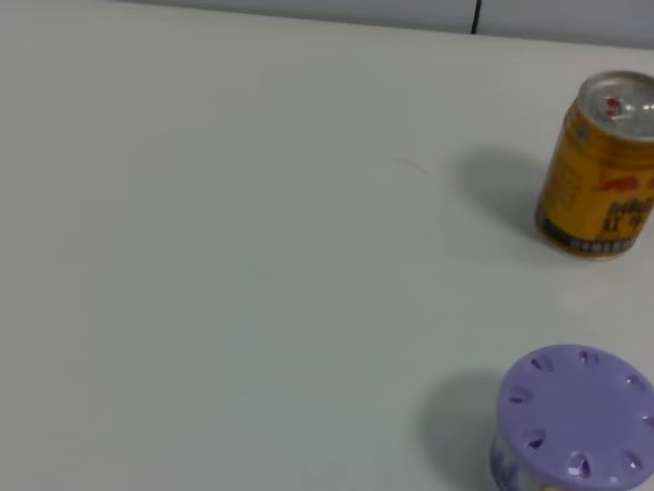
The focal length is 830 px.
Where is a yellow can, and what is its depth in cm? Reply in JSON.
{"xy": [609, 164], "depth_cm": 46.9}
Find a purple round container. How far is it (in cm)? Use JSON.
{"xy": [579, 432], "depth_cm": 37.3}
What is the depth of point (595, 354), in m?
0.400
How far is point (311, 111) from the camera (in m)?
0.600
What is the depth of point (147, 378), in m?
0.436
